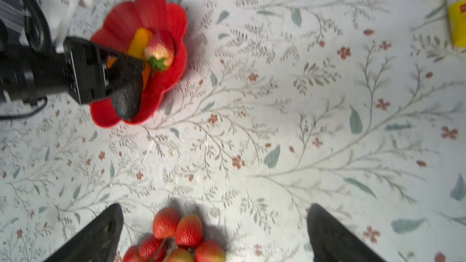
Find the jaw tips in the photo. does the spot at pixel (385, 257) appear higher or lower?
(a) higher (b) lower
b

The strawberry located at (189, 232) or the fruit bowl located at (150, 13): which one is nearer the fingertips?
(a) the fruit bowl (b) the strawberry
b

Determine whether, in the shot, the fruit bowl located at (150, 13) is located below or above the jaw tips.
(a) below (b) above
b

